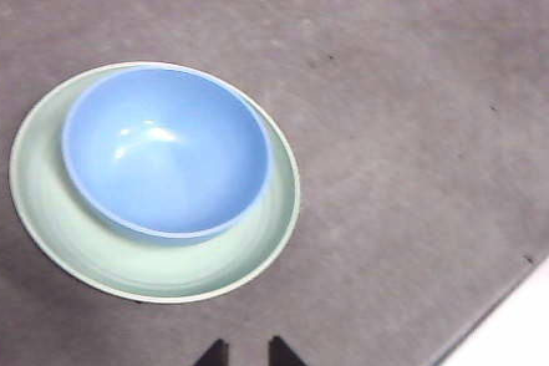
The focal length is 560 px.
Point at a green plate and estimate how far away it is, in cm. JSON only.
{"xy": [125, 268], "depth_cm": 37.8}
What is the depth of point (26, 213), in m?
0.367
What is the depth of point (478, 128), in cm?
53.1
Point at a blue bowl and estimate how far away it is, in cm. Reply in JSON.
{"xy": [167, 151], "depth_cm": 43.1}
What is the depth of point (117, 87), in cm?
40.1
